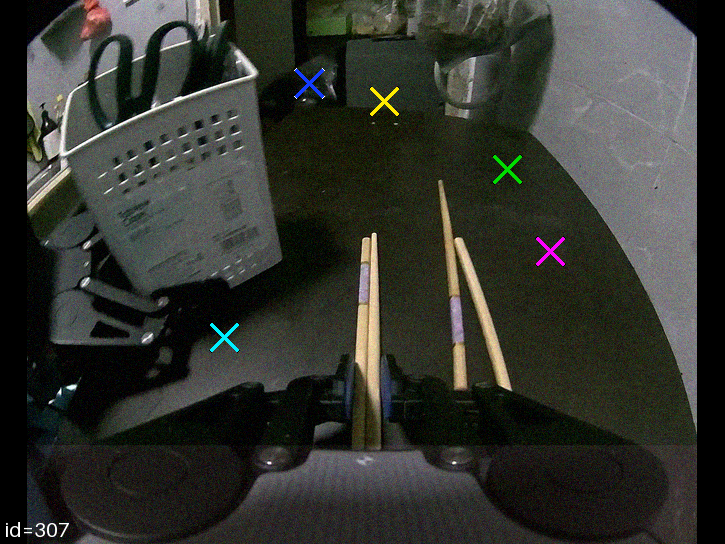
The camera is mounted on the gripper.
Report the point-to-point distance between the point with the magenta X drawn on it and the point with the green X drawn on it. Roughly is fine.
18 centimetres
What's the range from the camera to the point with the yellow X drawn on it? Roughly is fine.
110 centimetres
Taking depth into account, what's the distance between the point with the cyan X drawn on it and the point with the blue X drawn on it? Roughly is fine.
192 centimetres
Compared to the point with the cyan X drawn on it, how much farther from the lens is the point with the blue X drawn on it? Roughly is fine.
137 centimetres
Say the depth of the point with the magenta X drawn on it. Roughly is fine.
26 centimetres
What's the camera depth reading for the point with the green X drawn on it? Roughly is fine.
38 centimetres
